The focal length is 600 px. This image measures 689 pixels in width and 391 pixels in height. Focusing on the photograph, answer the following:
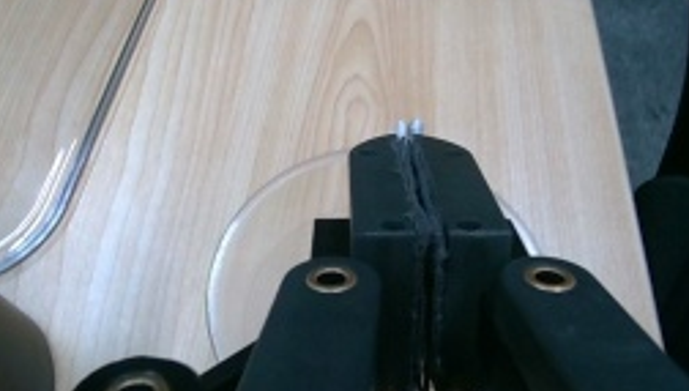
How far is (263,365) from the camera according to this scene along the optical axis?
0.063 metres

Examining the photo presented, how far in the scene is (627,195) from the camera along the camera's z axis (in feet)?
0.798

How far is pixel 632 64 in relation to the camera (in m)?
1.141

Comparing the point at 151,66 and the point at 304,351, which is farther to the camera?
the point at 151,66

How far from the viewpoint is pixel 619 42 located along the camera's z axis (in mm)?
1173

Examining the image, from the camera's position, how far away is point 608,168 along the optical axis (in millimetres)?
251

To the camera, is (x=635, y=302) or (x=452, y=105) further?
(x=452, y=105)

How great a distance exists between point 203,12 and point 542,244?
0.201 metres

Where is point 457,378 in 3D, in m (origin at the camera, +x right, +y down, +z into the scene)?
(0.017, 0.028, 0.090)

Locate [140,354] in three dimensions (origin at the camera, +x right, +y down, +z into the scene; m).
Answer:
(-0.072, 0.056, 0.212)

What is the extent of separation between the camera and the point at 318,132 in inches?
10.37

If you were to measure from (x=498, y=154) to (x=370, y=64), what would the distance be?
0.251 ft

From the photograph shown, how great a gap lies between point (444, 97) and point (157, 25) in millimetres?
147

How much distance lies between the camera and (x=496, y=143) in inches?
10.19

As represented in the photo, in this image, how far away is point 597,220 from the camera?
23.8 centimetres

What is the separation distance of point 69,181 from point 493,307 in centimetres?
21.8

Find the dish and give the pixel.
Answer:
[258,255]

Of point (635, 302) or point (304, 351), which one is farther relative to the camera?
point (635, 302)
